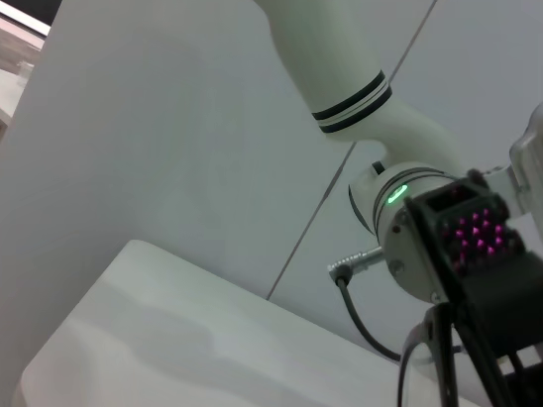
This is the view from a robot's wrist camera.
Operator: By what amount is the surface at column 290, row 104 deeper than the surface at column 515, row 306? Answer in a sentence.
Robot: Along the optical axis, the surface at column 290, row 104 is offset behind the surface at column 515, row 306 by 44 cm.
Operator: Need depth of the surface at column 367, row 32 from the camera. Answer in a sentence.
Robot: The depth of the surface at column 367, row 32 is 74 cm.
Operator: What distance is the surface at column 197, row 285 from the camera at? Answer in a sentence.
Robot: The depth of the surface at column 197, row 285 is 71 cm.
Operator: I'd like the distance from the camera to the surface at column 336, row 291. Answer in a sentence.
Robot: The surface at column 336, row 291 appears at a camera distance of 81 cm.
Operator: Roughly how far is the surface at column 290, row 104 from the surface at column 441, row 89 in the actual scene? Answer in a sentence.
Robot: The estimated distance from the surface at column 441, row 89 to the surface at column 290, row 104 is 19 cm.
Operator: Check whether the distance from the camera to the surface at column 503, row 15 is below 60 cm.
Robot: No
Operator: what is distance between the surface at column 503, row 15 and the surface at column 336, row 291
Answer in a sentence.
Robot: The real-world distance between the surface at column 503, row 15 and the surface at column 336, row 291 is approximately 41 cm.
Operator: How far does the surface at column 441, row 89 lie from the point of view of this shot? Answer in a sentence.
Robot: The camera's distance to the surface at column 441, row 89 comes out to 76 cm.
